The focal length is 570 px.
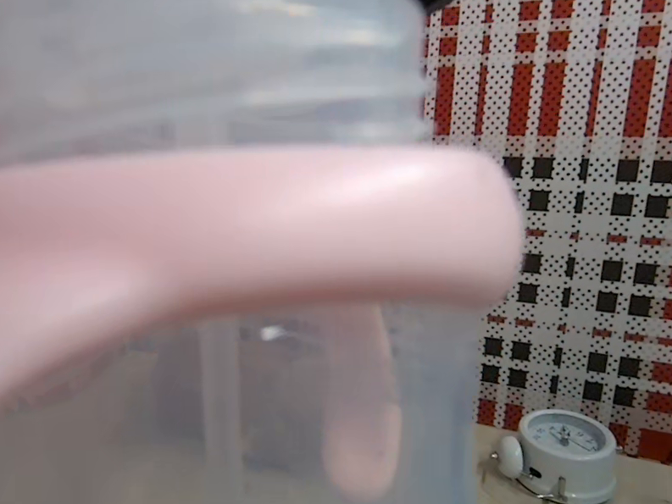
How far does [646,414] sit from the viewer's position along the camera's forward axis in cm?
68.6

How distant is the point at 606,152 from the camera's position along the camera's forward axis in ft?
2.121

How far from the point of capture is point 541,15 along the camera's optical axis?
25.31 inches

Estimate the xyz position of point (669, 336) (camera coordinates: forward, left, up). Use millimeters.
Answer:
(665, -341, -85)

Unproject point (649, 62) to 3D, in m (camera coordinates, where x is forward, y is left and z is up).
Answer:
(0.625, -0.298, 0.172)

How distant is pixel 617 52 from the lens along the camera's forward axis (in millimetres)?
630

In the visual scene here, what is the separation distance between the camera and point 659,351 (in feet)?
2.199

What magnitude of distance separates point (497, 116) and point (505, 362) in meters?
0.269

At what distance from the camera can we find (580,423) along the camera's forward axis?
22.87 inches

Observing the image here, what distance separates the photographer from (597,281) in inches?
26.46

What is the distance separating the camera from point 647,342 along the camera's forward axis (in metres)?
0.672

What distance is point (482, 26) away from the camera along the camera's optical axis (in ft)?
2.171

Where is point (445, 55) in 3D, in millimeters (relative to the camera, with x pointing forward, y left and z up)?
(679, -116, 205)
